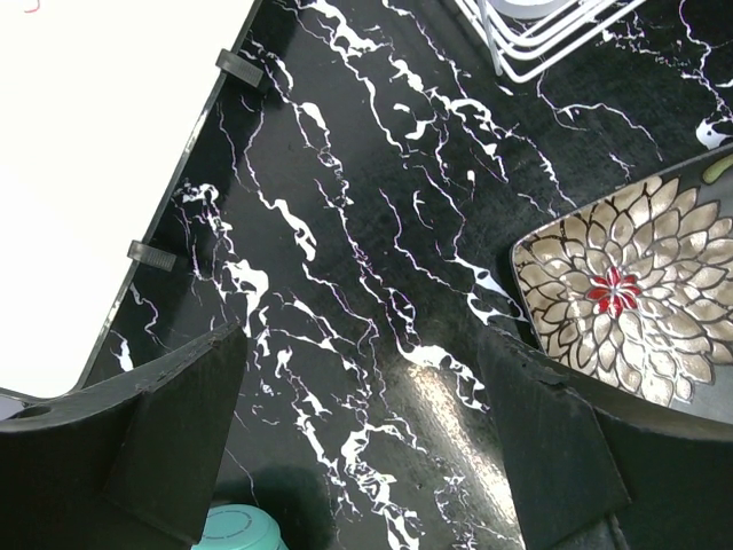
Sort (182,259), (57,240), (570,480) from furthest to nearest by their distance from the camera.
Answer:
1. (182,259)
2. (57,240)
3. (570,480)

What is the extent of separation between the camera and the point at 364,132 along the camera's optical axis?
31.2cm

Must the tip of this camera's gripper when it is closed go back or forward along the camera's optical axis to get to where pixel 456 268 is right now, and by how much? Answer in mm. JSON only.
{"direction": "forward", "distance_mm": 143}

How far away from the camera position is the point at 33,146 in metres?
0.29

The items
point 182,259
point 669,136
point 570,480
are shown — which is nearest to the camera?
point 570,480

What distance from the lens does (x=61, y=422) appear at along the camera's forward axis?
66 millimetres

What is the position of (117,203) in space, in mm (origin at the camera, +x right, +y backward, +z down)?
(-173, -306, -52)

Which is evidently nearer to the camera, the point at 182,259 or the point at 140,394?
the point at 140,394

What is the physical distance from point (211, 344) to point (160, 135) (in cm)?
24.3

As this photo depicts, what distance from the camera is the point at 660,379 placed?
253 millimetres

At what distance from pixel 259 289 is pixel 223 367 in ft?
0.67

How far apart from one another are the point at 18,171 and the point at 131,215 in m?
0.07

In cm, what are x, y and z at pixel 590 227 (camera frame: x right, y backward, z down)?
(12.7, -25.4, -3.0)

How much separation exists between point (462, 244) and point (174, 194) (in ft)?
0.74

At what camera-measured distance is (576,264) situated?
260mm

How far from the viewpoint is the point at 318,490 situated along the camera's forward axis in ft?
1.02

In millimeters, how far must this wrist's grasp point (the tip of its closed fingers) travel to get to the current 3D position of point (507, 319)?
161

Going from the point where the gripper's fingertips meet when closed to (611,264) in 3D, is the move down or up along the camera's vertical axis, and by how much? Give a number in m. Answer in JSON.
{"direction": "up", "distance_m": 0.028}

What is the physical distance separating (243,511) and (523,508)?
242mm

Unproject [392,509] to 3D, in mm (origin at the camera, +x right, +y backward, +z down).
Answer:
(16, -296, 154)

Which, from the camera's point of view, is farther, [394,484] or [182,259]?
[182,259]

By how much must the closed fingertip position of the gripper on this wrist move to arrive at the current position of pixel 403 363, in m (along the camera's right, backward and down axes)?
(0.026, -0.150, 0.037)

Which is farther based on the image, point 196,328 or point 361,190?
point 196,328

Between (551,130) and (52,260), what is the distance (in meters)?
0.34

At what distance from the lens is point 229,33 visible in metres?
0.31

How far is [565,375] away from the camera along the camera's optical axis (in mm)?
101

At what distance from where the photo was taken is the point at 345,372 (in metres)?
0.31
